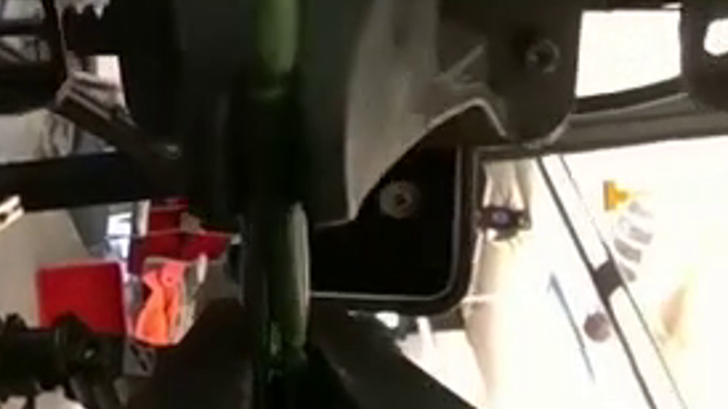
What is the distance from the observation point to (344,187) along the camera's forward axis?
9.0 centimetres

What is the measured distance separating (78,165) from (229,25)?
60.3 cm

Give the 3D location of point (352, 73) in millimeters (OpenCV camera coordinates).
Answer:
(-1, -13, 87)

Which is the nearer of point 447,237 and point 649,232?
point 447,237

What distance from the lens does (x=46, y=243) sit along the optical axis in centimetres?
395.0

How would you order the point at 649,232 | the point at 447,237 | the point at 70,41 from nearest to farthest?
the point at 70,41 → the point at 447,237 → the point at 649,232

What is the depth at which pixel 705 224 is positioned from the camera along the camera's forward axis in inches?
127.45

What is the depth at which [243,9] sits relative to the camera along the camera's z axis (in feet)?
0.28

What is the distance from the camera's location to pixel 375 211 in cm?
19.1

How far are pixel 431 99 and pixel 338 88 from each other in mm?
39

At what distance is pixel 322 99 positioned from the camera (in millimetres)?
86

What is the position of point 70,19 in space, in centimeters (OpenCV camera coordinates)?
(-5.8, -3.7, 16.5)

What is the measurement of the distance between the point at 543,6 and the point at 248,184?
0.227 ft

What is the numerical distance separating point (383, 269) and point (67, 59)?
83mm

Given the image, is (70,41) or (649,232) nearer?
(70,41)

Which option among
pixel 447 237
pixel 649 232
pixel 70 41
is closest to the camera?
pixel 70 41

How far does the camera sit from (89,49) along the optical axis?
166 millimetres

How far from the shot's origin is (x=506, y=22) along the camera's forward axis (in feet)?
0.46

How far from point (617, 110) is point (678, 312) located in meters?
2.70

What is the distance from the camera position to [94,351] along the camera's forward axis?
32.27 inches

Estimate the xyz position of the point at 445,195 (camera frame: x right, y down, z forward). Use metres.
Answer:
(0.016, -0.002, 0.189)
